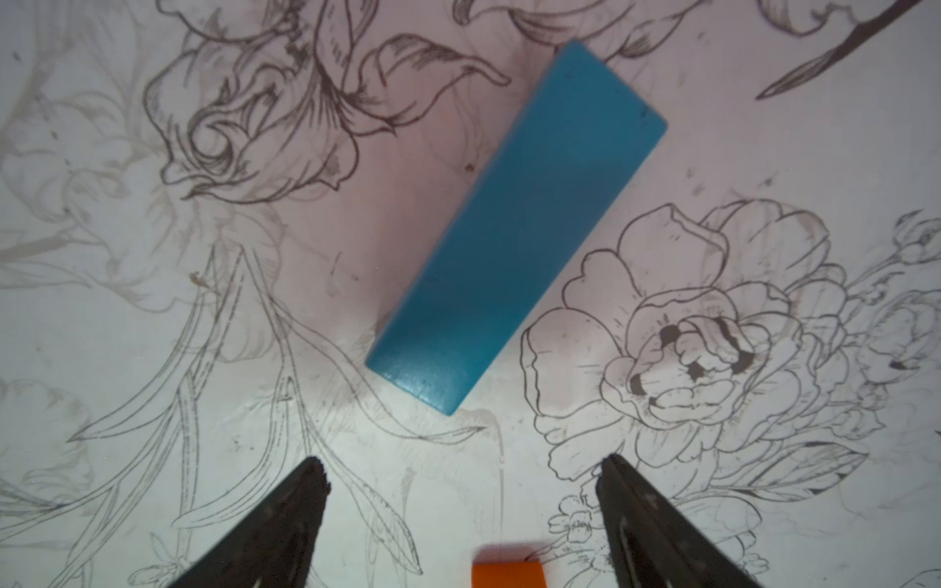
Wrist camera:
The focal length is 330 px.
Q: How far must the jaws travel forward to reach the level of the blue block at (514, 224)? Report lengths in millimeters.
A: 19 mm
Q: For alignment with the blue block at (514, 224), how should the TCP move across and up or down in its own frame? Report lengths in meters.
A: right by 0.012 m; up by 0.064 m
